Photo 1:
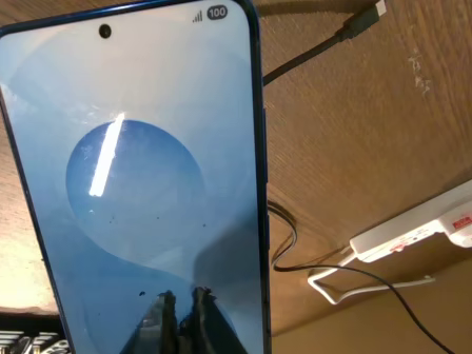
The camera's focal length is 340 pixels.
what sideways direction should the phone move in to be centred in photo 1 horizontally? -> right
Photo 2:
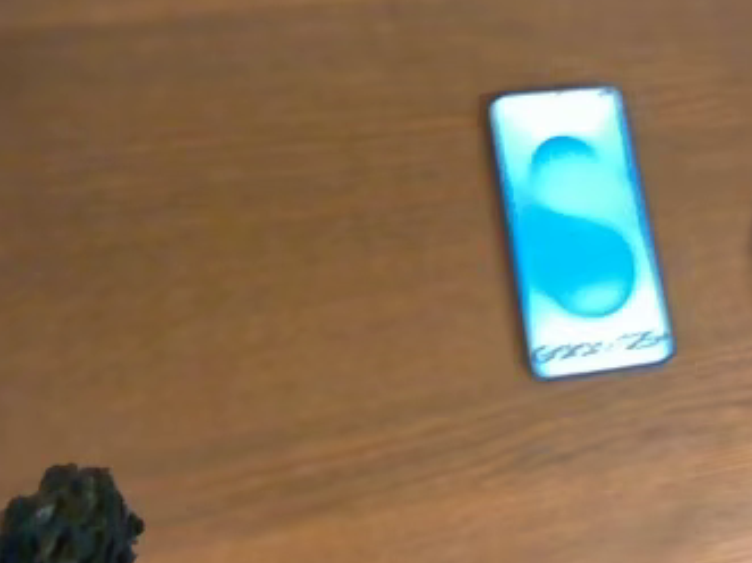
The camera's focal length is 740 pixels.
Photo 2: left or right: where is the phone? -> right
